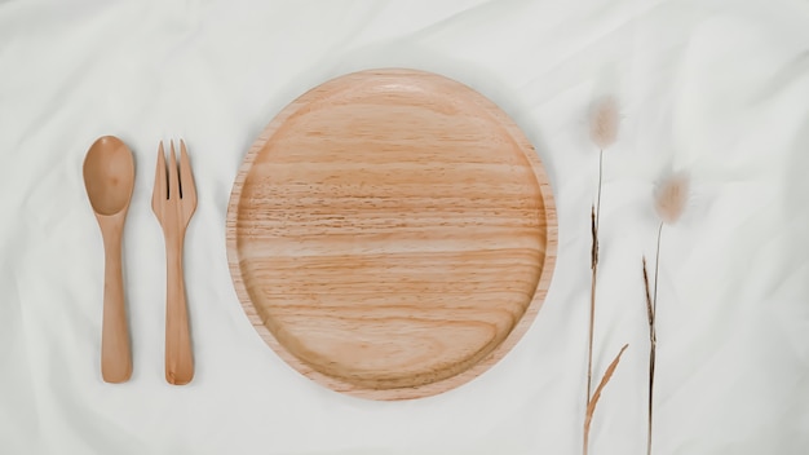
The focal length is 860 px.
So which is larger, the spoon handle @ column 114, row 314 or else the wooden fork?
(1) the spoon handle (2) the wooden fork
(2)

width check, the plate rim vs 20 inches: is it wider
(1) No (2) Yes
(1)

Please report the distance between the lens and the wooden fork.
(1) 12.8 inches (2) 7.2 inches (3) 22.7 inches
(3)

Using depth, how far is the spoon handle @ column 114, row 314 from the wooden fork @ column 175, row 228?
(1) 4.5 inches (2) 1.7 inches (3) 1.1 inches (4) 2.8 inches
(4)

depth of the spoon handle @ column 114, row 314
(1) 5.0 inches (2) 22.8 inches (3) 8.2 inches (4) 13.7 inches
(2)

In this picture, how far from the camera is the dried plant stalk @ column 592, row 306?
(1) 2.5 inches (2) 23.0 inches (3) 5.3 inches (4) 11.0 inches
(2)

